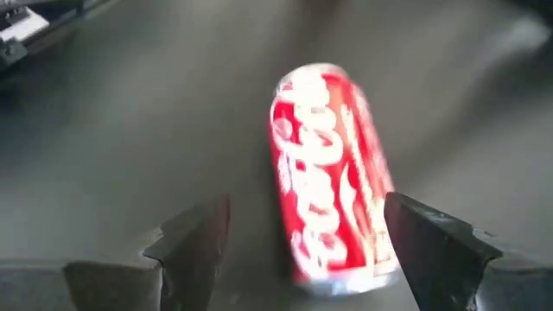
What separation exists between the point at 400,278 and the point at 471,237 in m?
0.13

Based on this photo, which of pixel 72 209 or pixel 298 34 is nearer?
pixel 72 209

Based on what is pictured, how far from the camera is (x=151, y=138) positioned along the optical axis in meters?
0.22

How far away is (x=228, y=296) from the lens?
0.18 metres

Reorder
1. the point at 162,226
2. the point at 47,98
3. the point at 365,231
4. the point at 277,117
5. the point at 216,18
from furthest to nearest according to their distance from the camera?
the point at 216,18 > the point at 47,98 > the point at 277,117 > the point at 365,231 > the point at 162,226

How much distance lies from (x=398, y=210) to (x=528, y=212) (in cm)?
18.2

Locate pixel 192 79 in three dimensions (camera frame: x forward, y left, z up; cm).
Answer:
(24.0, 7.5, 6.7)

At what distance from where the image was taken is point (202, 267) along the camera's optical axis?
80 mm

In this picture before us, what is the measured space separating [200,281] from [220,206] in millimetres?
24

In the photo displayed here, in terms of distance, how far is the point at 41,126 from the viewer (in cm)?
21.9

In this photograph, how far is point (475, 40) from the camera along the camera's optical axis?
26.8cm

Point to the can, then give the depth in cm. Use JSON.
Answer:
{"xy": [333, 173], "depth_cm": 14.6}

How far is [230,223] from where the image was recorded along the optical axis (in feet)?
0.64

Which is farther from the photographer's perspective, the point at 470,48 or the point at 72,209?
the point at 470,48

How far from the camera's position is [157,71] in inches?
9.54

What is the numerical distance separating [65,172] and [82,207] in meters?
0.03

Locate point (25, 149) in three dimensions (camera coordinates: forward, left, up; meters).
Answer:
(0.212, 0.194, 0.006)

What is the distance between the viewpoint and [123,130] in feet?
0.72
